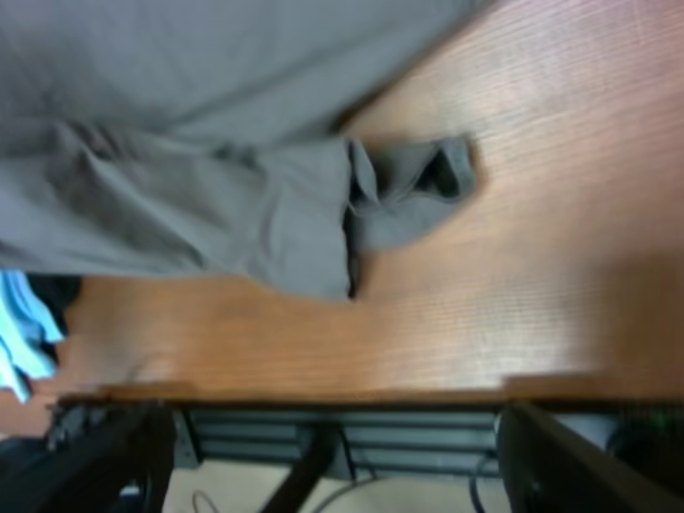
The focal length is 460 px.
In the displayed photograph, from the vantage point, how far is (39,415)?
0.630 m

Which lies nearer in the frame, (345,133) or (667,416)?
(667,416)

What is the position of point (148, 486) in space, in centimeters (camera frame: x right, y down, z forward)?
(-3.6, 4.3, 8.5)

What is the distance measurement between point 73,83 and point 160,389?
332mm

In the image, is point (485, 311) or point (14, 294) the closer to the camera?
point (485, 311)

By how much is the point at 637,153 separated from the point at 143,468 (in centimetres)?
30.8

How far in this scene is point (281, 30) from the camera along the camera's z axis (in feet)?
1.144

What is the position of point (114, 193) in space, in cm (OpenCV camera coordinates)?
(-18.4, -5.1, 37.0)

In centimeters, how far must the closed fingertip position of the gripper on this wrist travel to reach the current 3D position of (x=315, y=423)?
33.5

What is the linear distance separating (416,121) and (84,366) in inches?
19.38

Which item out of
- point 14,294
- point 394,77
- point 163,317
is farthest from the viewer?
point 14,294

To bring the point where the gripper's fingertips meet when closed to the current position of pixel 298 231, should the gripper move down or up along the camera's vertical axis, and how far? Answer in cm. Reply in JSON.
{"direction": "up", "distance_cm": 5.3}

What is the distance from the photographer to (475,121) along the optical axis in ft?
1.022

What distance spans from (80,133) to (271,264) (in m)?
0.196

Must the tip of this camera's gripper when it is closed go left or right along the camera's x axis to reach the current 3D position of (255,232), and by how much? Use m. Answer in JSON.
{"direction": "left", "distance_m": 0.065}

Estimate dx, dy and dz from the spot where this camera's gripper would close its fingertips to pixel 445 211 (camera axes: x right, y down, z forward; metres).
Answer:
(0.073, -0.066, 0.226)

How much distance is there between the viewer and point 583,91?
11.11 inches

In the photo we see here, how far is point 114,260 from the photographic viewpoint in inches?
15.05

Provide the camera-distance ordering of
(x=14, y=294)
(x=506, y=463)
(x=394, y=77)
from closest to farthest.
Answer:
(x=506, y=463)
(x=394, y=77)
(x=14, y=294)

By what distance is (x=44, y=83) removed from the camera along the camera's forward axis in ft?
1.517

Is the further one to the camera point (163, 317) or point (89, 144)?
point (163, 317)

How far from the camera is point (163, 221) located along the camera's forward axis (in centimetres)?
37.2

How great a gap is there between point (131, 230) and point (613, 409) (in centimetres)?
36.6

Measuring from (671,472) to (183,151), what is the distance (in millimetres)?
377

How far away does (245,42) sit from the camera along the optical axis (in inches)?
14.28

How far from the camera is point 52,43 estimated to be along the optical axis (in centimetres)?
44.5

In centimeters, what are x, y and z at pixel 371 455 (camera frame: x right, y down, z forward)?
(2.5, 17.1, 39.8)
